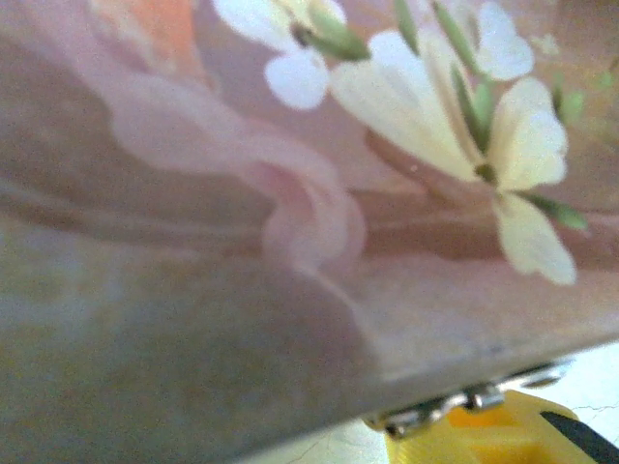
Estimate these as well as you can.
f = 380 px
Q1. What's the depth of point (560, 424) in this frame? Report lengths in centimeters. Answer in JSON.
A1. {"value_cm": 6.0}

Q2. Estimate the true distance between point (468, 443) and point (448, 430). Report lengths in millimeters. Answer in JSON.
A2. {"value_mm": 3}

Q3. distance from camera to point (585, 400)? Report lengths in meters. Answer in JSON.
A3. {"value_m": 0.143}

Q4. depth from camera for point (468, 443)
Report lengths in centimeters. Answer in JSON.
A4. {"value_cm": 5.7}

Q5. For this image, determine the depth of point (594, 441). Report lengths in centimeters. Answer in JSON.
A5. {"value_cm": 5.6}

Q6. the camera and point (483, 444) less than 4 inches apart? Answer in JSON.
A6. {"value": true}

